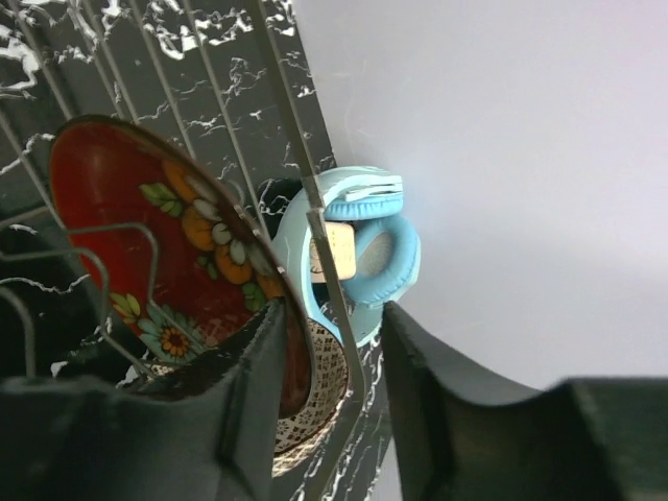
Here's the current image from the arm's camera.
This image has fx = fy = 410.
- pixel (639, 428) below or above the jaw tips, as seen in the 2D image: below
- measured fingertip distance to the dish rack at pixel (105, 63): 23.1 centimeters
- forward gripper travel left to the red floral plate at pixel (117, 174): 4.9 centimeters
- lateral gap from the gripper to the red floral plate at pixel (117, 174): left by 8.7 centimeters
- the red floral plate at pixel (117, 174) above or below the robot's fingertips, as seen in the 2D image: above
